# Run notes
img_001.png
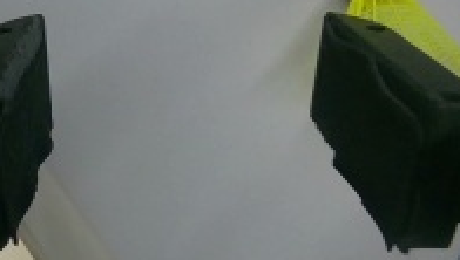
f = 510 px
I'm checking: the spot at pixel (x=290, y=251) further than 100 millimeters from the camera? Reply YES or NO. YES
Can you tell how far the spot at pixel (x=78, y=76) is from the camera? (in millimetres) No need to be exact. 241 millimeters
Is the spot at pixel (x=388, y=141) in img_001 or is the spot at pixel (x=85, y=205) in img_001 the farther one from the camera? The spot at pixel (x=85, y=205) in img_001
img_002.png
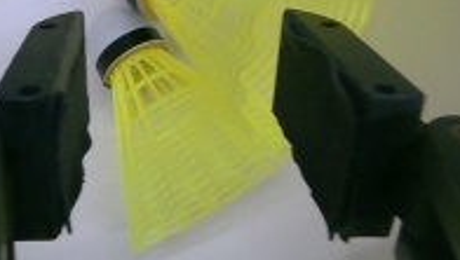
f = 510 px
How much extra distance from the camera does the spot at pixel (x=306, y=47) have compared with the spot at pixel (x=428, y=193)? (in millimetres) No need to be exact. 22 millimeters
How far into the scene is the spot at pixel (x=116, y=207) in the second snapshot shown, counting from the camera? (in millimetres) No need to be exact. 196 millimeters
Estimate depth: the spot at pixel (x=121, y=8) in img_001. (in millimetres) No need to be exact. 248 millimeters
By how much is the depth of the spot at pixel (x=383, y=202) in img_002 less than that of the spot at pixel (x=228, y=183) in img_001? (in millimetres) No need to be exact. 160 millimeters
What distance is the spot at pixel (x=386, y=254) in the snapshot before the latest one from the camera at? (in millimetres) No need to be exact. 260 millimeters
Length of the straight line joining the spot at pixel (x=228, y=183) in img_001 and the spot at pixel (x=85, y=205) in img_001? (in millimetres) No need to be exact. 68 millimeters
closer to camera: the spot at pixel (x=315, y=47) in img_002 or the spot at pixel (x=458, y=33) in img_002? The spot at pixel (x=315, y=47) in img_002
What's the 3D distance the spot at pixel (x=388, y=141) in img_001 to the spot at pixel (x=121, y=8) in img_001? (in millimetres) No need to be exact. 189 millimeters
